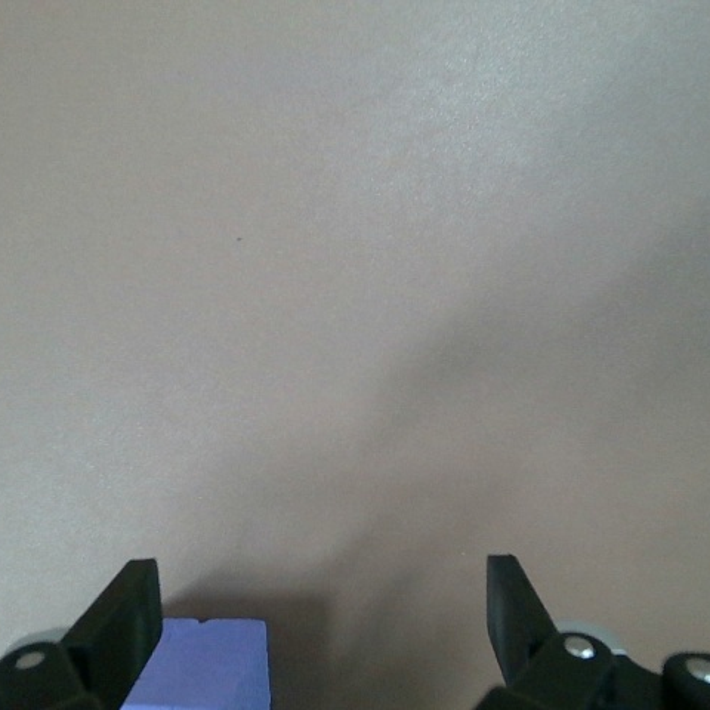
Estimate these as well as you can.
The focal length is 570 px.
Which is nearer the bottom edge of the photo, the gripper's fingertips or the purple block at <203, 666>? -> The purple block at <203, 666> is closer to the bottom edge than the gripper's fingertips.
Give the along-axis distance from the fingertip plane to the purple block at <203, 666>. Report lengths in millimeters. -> About 49 mm.
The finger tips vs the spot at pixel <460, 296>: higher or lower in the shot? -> The finger tips are lower in the shot.
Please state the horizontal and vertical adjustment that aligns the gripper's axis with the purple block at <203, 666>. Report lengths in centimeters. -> In the gripper frame, pointing the fingers straight at the purple block at <203, 666> calls for a shift of 5.0 cm left and 6.6 cm down.
